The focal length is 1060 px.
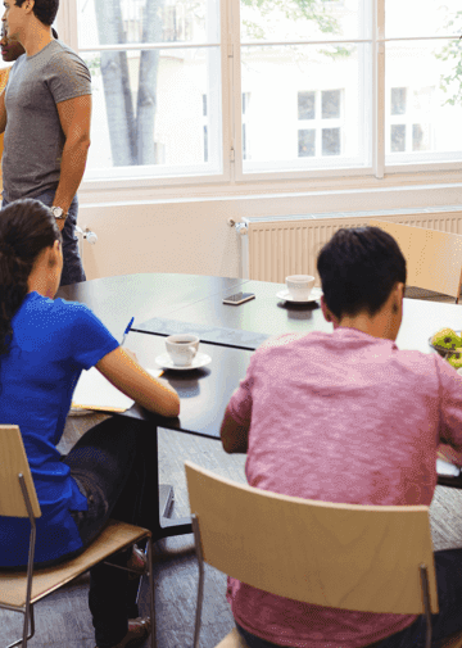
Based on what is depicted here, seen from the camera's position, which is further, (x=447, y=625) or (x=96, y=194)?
(x=96, y=194)

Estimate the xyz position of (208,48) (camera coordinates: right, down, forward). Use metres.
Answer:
(-0.11, -1.43, 5.42)

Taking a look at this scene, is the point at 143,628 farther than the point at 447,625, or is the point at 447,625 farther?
the point at 143,628

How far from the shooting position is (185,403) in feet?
7.67

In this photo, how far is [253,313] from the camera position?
3.02m

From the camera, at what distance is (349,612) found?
71.1 inches

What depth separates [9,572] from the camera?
7.20 ft

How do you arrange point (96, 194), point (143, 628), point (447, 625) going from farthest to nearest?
point (96, 194)
point (143, 628)
point (447, 625)

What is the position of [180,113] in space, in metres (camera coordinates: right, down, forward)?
(-0.26, -1.10, 5.49)

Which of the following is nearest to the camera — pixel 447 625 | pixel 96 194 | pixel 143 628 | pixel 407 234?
pixel 447 625

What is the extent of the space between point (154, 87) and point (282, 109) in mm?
709

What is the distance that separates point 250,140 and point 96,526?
3.63 meters

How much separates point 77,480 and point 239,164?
11.3 feet

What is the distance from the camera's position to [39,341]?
2158mm

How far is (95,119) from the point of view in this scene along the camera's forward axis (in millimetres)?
5388

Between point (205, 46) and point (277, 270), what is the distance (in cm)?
121

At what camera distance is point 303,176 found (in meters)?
5.64

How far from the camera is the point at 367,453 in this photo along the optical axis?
176 centimetres

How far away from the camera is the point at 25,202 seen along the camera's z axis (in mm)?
2312

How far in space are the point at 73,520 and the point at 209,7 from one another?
12.3 feet

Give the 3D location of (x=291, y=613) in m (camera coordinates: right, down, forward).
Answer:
(0.10, 0.49, 1.83)

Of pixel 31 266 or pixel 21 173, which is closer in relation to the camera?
pixel 31 266

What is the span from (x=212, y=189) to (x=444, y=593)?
12.6 ft
